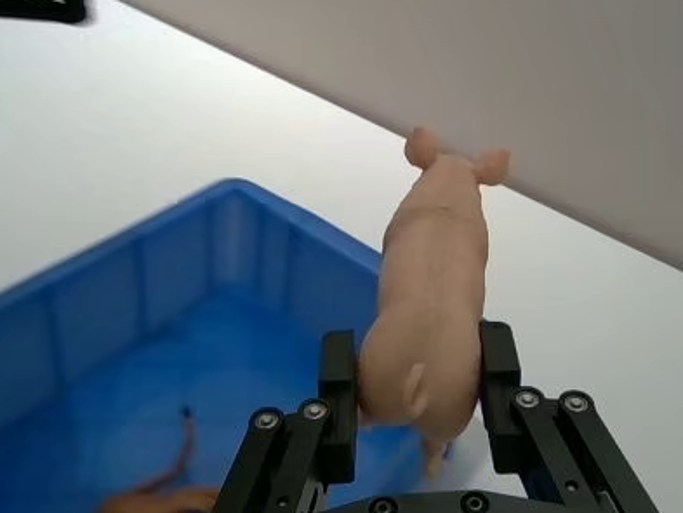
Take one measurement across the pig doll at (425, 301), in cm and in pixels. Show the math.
Actual span ≈ 2.6 cm
Endpoints: (380, 292), (482, 313)
Span in the image = √((482 - 380)² + (313 - 292)²) = 104 px
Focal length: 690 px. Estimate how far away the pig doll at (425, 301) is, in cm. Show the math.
Depth = focal length · actual span / span in the image = 690 · 2.6 / 104 = 17.2 cm
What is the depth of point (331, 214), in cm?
48.5
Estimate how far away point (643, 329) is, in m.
0.435
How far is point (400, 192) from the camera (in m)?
0.517
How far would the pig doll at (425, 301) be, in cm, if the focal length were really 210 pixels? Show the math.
Depth = focal length · actual span / span in the image = 210 · 2.6 / 104 = 5.2 cm
